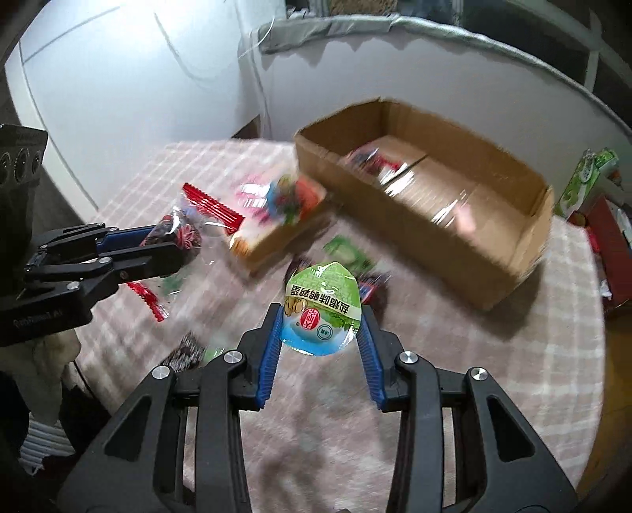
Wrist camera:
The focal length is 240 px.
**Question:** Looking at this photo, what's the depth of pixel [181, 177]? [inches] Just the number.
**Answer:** 13.2

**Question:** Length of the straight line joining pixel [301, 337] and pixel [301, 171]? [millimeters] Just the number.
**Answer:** 207

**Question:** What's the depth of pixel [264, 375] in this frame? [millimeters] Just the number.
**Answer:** 72

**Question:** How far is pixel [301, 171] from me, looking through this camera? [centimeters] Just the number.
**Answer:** 26.6

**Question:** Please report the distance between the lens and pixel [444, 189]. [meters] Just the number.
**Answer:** 0.250

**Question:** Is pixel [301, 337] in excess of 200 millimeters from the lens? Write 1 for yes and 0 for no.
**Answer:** 0

